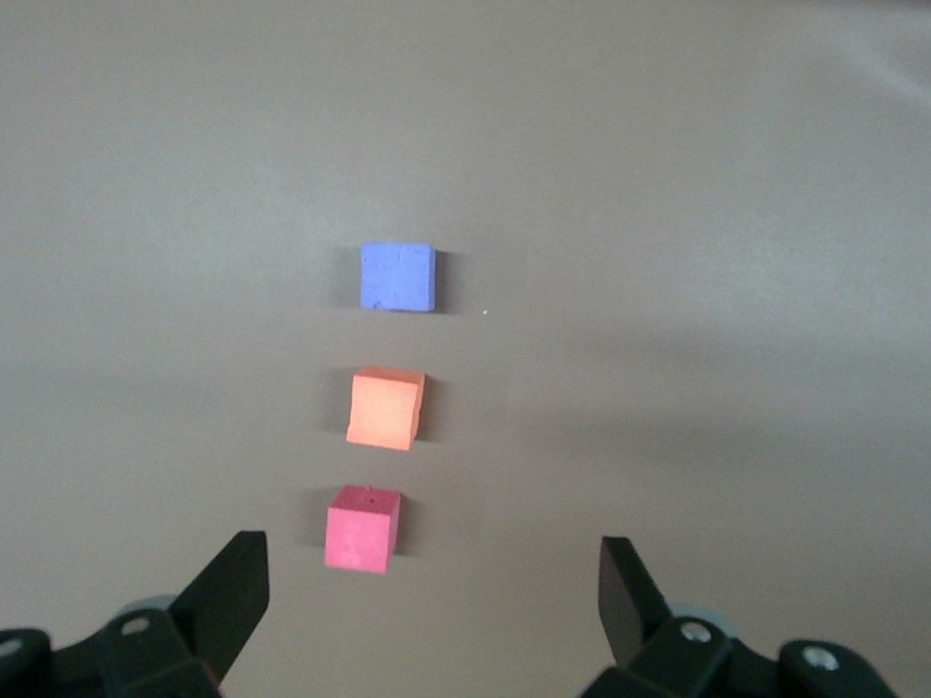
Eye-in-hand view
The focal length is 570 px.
The gripper tips — how far from the orange block located at [386, 393]? Give it in cm. roughly 35.7 cm
The gripper must shift which way to line up with the pinkish-red cube located at [364, 512], left or right? left
remaining end effector advance to the pinkish-red cube located at [364, 512]? Give it in cm. roughly 35.8 cm
